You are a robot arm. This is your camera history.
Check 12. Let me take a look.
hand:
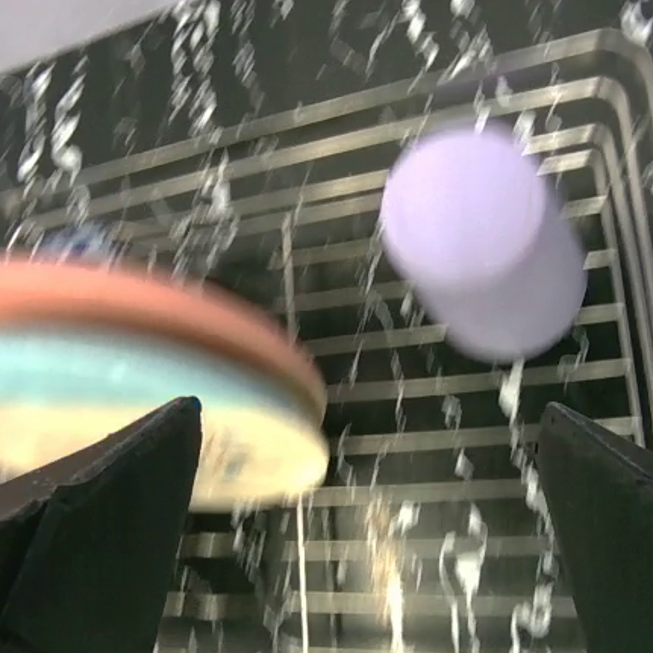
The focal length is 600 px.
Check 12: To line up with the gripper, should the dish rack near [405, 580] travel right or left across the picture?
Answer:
Left.
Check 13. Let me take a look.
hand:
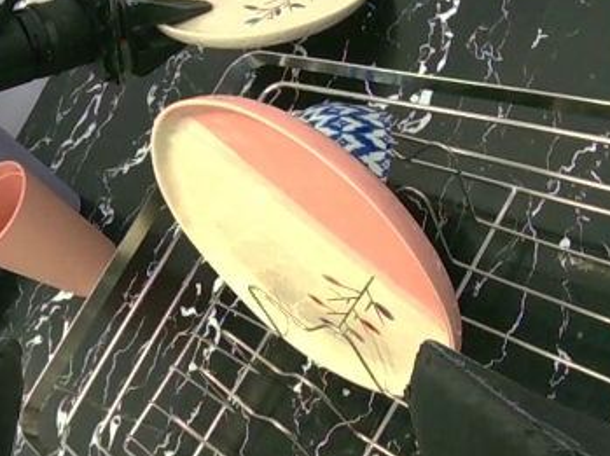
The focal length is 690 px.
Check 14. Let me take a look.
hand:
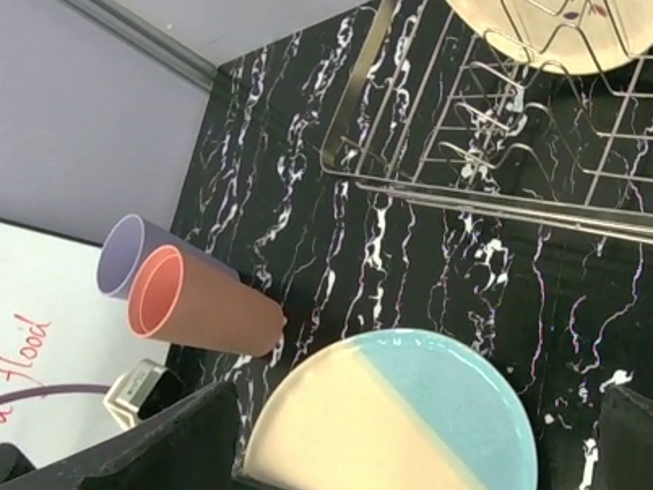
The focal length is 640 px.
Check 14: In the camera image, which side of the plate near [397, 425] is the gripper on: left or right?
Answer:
Right.
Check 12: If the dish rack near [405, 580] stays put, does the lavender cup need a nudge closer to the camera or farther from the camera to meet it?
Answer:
Farther.
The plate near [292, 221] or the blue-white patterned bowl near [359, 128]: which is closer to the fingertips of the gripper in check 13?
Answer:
The plate.
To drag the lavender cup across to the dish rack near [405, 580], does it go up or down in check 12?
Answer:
Down.
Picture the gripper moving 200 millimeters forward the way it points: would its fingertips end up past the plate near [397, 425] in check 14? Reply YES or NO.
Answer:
YES.
